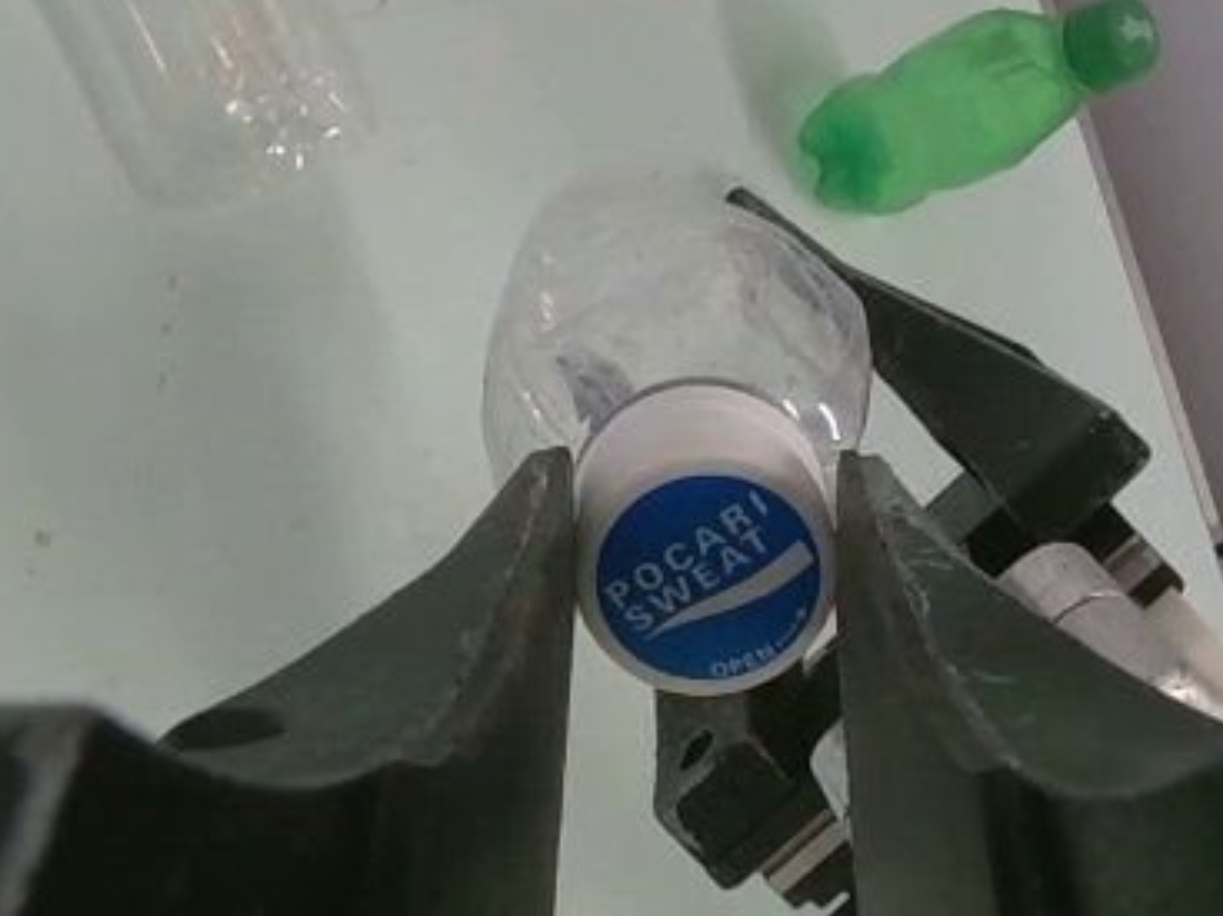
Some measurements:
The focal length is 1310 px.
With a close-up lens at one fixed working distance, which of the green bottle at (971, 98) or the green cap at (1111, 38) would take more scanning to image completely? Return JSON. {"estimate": "the green bottle"}
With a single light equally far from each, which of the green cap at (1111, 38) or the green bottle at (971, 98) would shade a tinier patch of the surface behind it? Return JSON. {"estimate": "the green cap"}
